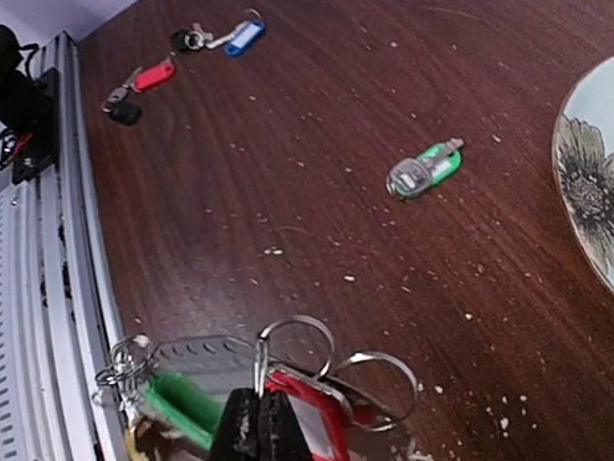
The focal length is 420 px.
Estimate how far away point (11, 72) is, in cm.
41.3
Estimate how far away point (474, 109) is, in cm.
25.8
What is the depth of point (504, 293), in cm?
19.4
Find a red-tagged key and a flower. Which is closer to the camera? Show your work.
Red-tagged key: pixel (157, 75), depth ≈ 41.9 cm
Flower: pixel (599, 183), depth ≈ 18.7 cm
Depths: 18.7 < 41.9
Answer: flower
